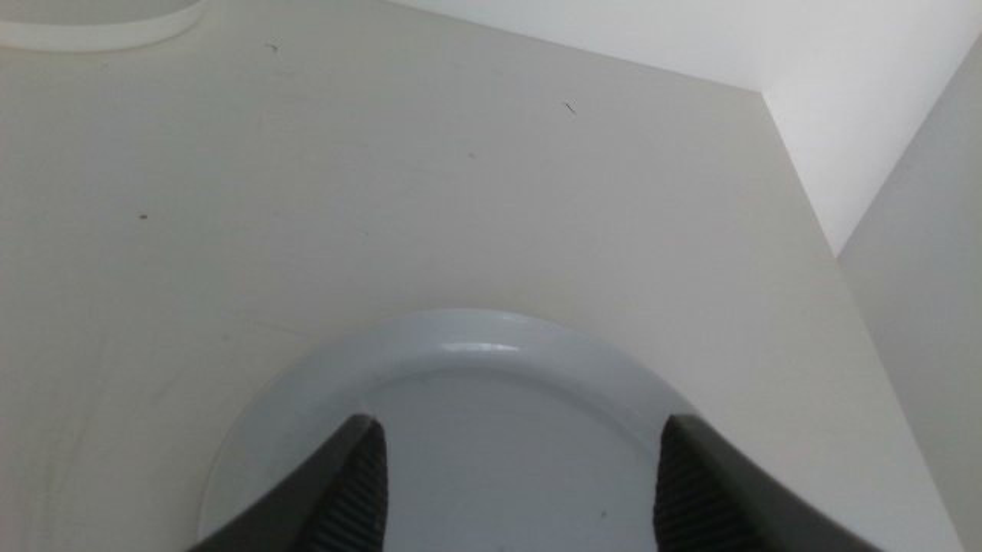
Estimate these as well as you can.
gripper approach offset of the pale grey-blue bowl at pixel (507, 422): 13.5 centimeters
